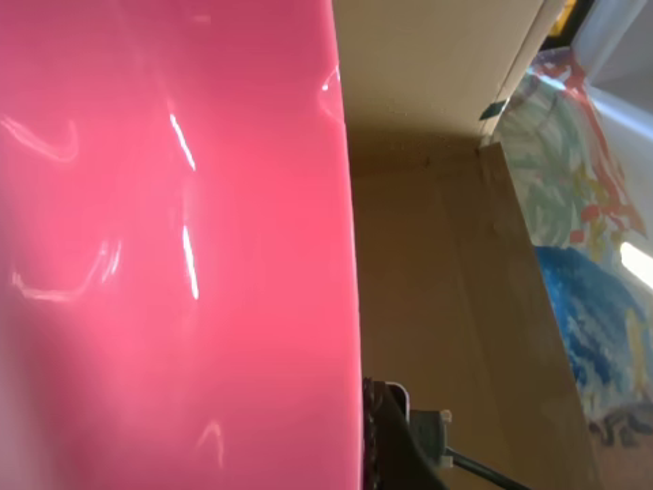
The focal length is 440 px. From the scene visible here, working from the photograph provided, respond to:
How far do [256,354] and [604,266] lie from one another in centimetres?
265.1

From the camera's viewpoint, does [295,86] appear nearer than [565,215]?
Yes

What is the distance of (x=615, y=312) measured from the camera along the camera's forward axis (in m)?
2.292

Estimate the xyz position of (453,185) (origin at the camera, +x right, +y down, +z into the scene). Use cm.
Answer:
(23.8, -11.1, 80.9)

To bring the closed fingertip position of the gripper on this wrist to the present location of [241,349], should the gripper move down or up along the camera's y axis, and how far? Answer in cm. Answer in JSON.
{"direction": "up", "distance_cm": 1.9}

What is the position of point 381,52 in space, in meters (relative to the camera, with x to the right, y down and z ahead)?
(0.075, -0.261, 0.594)

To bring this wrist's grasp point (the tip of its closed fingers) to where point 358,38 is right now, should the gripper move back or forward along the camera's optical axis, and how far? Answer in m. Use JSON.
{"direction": "forward", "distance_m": 0.473}

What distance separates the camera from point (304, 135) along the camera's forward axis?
0.068 meters

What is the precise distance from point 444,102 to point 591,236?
201.9 centimetres

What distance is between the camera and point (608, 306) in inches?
90.61

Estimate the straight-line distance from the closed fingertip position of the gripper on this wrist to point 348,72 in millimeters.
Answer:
585

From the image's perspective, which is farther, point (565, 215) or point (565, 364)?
point (565, 215)

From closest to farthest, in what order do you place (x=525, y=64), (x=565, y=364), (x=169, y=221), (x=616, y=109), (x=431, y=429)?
(x=169, y=221) → (x=431, y=429) → (x=525, y=64) → (x=565, y=364) → (x=616, y=109)

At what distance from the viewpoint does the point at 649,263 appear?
1.931 meters

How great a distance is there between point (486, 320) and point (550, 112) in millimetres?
2234

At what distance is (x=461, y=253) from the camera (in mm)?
775

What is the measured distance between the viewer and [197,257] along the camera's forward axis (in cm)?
6.4

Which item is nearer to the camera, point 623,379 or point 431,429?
point 431,429

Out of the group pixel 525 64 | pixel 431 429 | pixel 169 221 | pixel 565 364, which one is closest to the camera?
pixel 169 221

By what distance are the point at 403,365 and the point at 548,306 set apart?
0.903ft

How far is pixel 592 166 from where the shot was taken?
2.376 metres

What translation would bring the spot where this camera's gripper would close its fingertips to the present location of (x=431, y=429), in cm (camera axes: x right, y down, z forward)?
(3.8, 4.5, 9.1)

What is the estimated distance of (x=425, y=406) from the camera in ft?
2.355

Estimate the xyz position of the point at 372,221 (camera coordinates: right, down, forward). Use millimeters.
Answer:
(84, -43, 807)

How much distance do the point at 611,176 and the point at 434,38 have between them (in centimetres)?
228.3

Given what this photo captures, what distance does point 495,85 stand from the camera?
0.692 meters

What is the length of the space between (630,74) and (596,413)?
6.522ft
